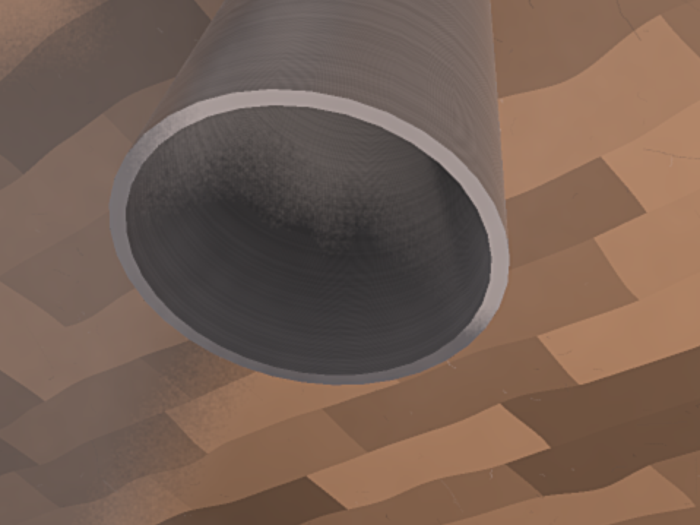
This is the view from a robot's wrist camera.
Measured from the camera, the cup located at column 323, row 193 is 0.249m away.
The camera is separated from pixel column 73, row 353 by 0.402m.
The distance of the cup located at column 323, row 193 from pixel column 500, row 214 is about 0.071m.
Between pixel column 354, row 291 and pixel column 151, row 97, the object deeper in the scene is pixel column 151, row 97.
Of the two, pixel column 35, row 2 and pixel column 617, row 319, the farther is pixel column 617, row 319.
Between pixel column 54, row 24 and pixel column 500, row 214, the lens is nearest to pixel column 500, row 214.
